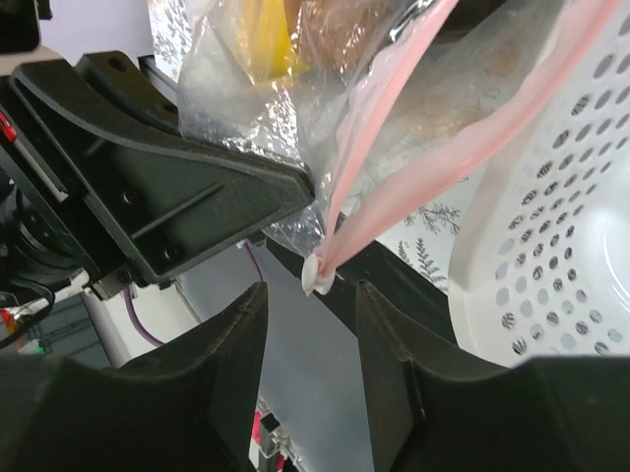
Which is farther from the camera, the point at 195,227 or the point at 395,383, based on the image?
the point at 195,227

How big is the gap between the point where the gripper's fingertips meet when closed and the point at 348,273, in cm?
22.0

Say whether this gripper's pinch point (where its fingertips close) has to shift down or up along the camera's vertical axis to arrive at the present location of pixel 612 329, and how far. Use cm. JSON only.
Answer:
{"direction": "down", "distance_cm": 2.4}

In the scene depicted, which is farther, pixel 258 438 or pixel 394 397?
pixel 258 438

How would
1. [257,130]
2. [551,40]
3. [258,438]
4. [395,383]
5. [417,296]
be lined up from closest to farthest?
[395,383] → [551,40] → [257,130] → [417,296] → [258,438]

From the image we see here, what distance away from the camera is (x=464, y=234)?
0.15m

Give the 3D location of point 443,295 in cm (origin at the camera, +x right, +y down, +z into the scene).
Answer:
(9.4, 4.0, 28.3)

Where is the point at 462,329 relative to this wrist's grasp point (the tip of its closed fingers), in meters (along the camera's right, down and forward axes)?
(0.064, 0.019, 0.014)

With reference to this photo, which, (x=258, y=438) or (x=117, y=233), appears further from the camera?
(x=258, y=438)

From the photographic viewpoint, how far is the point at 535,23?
0.18 meters

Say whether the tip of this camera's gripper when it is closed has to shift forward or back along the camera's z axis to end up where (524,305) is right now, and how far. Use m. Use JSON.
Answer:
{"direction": "forward", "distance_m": 0.023}

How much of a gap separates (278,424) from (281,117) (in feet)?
2.22

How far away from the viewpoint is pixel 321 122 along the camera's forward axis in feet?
0.43

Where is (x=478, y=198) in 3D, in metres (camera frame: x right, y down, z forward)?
(0.058, -0.015, 0.137)

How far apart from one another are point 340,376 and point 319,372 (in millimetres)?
48

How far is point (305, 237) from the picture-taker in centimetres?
15.5

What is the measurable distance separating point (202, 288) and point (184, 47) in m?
0.47

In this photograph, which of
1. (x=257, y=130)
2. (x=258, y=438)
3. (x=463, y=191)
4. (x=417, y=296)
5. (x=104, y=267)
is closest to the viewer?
(x=257, y=130)

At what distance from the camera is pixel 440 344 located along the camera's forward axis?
0.09 m

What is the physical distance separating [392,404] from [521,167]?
0.302ft

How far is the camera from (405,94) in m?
0.25

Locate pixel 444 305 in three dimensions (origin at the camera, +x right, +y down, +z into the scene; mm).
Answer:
(95, 48, 285)

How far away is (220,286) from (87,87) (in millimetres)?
559

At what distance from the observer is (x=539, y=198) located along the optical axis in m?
0.15

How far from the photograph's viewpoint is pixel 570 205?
16.6 cm

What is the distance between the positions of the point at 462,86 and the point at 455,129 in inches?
0.96

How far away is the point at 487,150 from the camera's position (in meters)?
0.11
